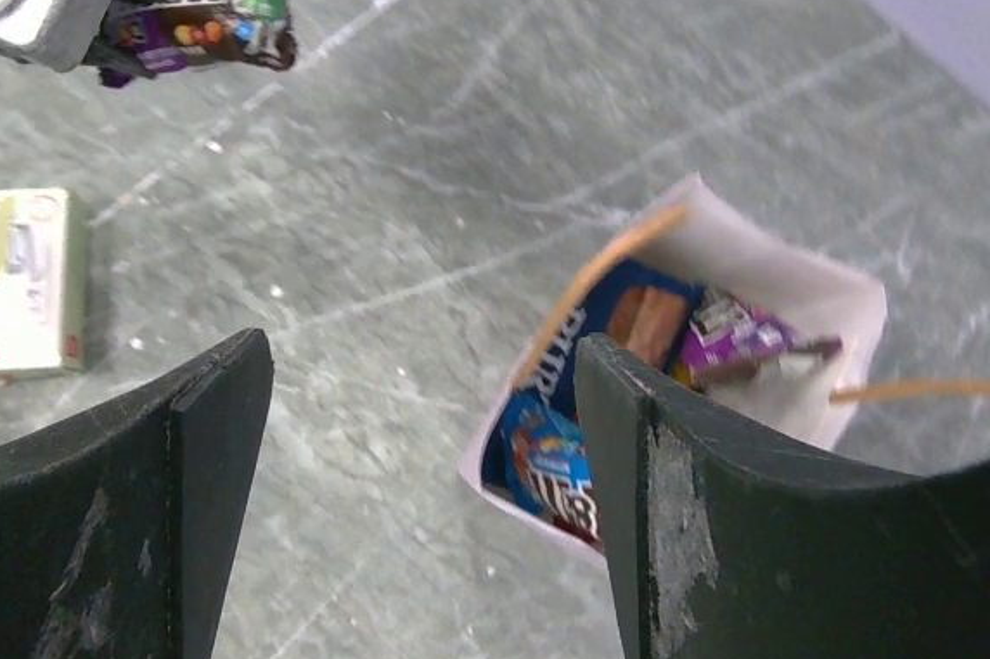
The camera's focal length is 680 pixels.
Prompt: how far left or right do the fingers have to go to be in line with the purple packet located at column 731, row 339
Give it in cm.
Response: 12.3 right

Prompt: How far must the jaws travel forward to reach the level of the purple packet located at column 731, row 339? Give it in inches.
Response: 3.0

